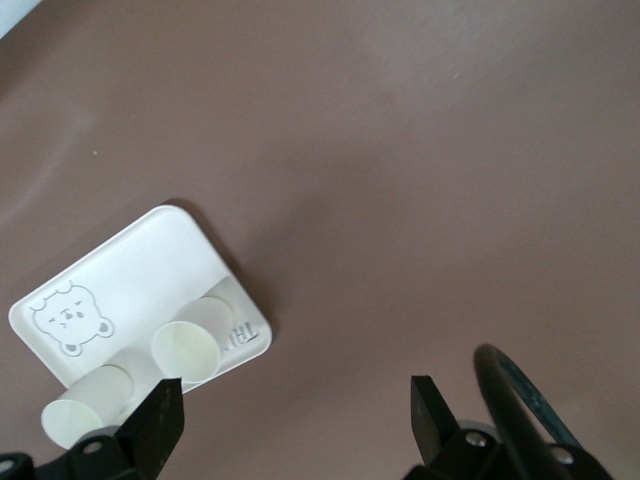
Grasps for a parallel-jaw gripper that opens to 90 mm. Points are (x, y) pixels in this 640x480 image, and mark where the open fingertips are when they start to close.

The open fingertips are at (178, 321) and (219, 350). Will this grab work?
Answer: No

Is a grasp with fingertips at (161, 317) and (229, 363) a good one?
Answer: Yes

